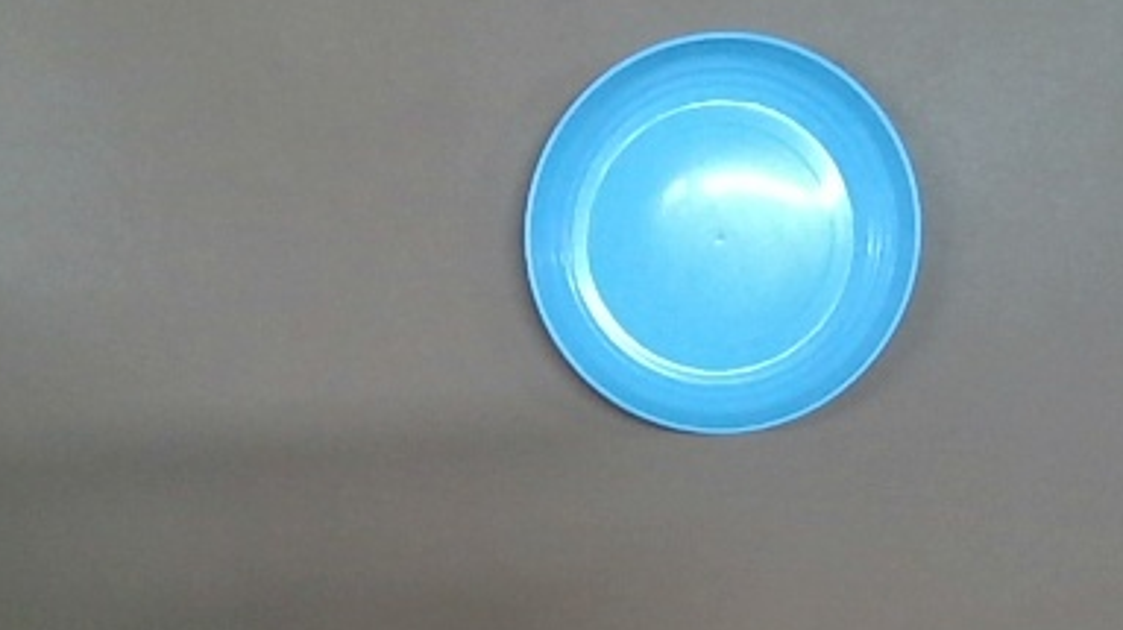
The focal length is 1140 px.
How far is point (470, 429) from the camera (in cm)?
61.4
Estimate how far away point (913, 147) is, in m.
0.576
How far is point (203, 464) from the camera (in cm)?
62.4
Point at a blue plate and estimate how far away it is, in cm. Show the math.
Location: (722, 215)
Endpoints: (547, 321), (901, 144)
Span in the image = sqrt((901 - 547)^2 + (321 - 144)^2) = 396 px
True span ≈ 19.6 cm
Distance from the camera = focal length * true span / span in the image = 1140 * 19.6 / 396 = 56.4 cm
